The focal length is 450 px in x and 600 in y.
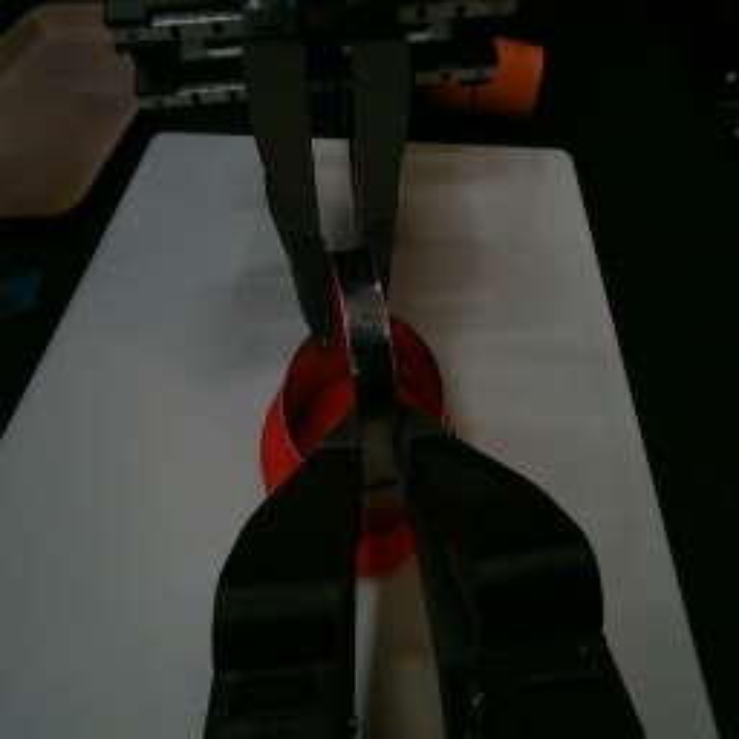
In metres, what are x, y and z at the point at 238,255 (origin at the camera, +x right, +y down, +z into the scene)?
(-0.069, -0.045, 0.236)

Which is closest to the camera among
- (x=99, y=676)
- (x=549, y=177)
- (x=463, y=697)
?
(x=463, y=697)

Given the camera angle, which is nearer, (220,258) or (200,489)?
(200,489)

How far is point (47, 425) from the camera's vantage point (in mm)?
192

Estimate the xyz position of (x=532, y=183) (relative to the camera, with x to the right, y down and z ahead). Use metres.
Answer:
(0.092, -0.080, 0.255)

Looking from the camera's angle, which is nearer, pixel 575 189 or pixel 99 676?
pixel 99 676

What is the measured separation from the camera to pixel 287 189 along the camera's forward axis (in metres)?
0.16

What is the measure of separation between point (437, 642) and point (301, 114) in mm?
137

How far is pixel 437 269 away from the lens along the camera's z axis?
227 mm

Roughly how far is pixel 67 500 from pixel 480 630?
174 millimetres

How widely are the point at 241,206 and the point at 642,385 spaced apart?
0.21 metres

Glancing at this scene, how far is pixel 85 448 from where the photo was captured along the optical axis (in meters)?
0.19

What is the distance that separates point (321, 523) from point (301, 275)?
92 millimetres

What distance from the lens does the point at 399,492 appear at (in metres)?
0.14

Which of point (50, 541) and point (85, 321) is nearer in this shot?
point (50, 541)

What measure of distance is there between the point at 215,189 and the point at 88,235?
2.79 inches

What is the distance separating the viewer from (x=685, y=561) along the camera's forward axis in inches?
6.43

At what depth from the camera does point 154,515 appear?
0.17 metres

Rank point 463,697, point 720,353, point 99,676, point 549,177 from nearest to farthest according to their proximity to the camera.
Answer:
point 463,697 → point 99,676 → point 720,353 → point 549,177

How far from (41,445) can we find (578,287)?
9.79 inches

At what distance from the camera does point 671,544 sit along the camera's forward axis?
0.17 m

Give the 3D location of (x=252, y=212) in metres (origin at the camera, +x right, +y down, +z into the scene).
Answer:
(-0.065, -0.066, 0.251)

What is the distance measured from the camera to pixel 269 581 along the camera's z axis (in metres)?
0.07
